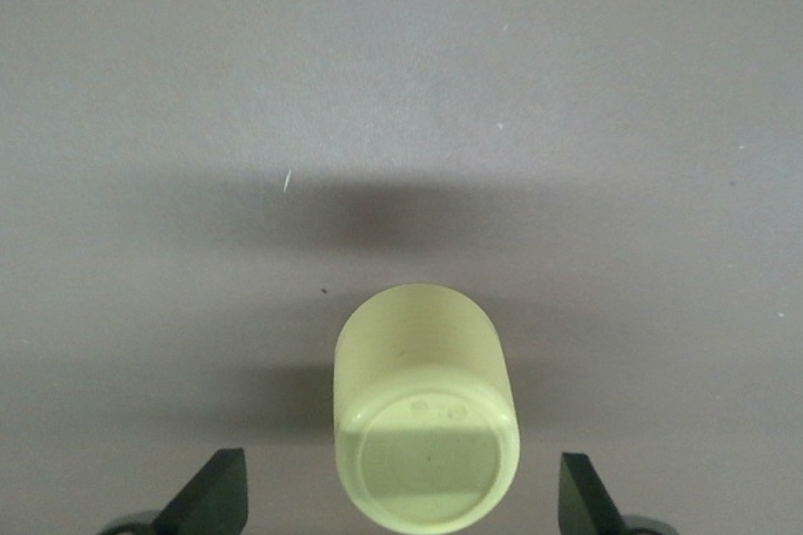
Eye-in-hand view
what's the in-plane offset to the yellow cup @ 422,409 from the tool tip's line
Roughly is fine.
5mm to the right, 21mm up
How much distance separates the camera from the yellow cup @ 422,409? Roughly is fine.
154mm
